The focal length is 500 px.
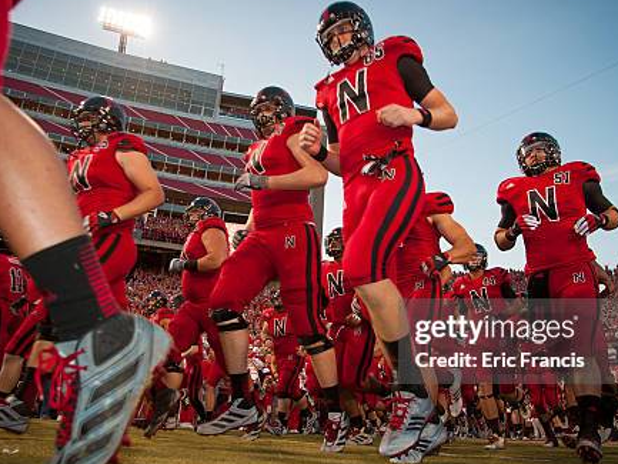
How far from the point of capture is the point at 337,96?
3444mm

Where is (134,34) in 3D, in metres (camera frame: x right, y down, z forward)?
(-17.72, -20.06, 51.57)

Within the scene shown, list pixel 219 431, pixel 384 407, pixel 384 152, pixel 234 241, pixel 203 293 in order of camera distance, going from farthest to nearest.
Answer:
pixel 384 407 > pixel 203 293 > pixel 234 241 > pixel 219 431 > pixel 384 152

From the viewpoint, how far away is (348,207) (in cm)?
319

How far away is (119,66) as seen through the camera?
51.5 metres

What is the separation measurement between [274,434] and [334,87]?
22.9ft

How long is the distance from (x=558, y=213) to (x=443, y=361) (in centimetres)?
307

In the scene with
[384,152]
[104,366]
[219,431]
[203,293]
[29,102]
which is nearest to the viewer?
[104,366]

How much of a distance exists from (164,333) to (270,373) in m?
11.9

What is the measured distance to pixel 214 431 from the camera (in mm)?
4055

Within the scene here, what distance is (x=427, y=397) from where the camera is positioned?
2.81m

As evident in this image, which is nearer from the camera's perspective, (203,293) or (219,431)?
(219,431)

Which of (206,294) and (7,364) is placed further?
(206,294)

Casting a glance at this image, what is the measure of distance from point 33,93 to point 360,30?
5061 centimetres

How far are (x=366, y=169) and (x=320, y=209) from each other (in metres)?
52.1

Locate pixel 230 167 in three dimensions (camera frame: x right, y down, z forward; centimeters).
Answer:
(-794, -651, 5081)

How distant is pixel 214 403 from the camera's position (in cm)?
988

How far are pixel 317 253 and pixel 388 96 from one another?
1.60 meters

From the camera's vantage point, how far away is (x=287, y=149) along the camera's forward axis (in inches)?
175

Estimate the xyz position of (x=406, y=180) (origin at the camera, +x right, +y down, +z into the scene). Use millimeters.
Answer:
(579, -305, 2952)

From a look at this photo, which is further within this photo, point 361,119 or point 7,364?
point 7,364

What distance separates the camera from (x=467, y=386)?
8.68 meters

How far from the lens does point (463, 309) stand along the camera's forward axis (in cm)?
761
